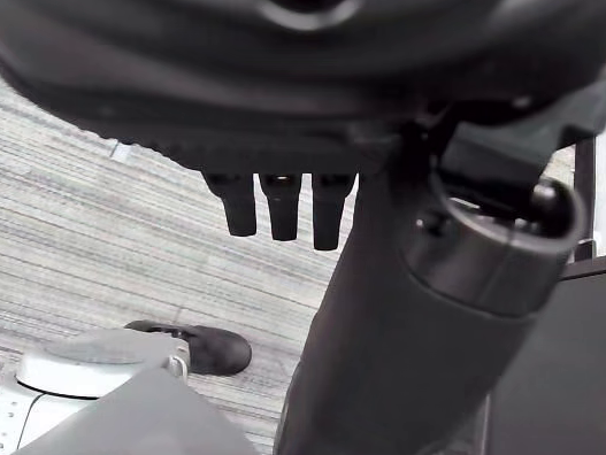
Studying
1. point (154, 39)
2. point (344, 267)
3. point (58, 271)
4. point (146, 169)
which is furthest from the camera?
point (146, 169)

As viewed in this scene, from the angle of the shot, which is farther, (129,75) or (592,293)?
(592,293)

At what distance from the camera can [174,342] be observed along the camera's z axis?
30.0 cm

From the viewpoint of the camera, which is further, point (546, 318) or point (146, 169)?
point (146, 169)

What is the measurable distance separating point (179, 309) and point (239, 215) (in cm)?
47.2

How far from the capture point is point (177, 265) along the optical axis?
57.2cm

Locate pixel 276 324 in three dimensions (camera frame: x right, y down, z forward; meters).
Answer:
(-0.045, 0.168, 0.589)

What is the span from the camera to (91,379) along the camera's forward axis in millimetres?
205

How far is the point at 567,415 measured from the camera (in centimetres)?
30.9

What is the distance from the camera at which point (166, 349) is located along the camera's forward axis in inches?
10.94

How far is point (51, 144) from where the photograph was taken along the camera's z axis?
572 mm

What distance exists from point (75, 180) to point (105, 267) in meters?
0.144

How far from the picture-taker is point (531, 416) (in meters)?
0.341

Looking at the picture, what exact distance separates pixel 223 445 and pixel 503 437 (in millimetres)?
408

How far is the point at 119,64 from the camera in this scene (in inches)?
1.74

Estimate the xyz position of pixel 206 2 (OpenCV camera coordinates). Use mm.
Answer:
(-10, -23, 39)

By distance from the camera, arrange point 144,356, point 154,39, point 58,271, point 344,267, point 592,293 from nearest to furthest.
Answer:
point 154,39 < point 344,267 < point 144,356 < point 592,293 < point 58,271

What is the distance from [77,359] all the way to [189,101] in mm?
238

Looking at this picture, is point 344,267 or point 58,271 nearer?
point 344,267

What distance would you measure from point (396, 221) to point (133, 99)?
0.131 ft

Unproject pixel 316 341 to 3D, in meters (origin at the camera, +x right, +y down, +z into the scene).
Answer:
(0.003, 0.026, 0.077)

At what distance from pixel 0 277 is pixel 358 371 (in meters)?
0.624

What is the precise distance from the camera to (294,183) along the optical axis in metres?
0.120
